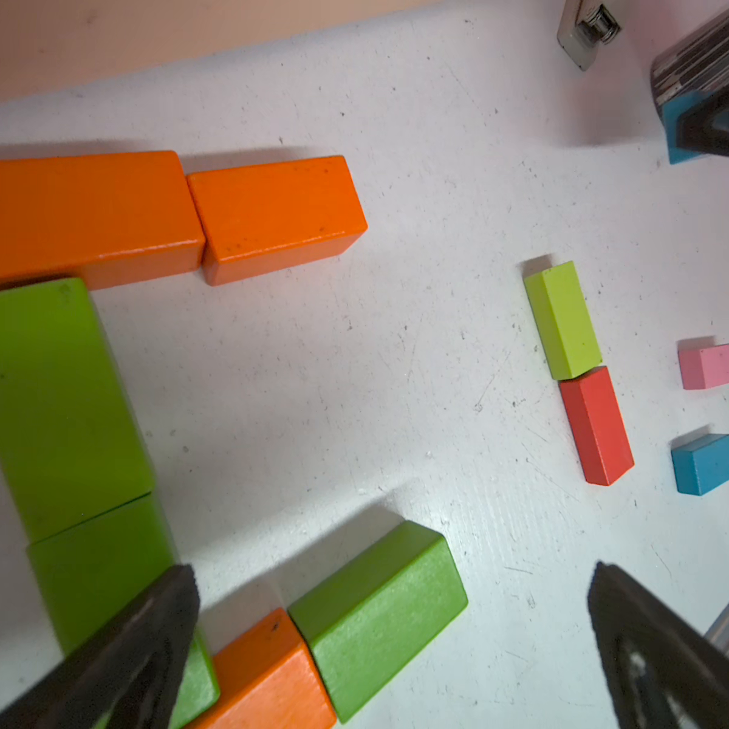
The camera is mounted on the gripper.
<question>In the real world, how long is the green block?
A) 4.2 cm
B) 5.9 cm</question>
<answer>B)</answer>
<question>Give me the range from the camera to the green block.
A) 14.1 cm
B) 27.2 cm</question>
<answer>A)</answer>
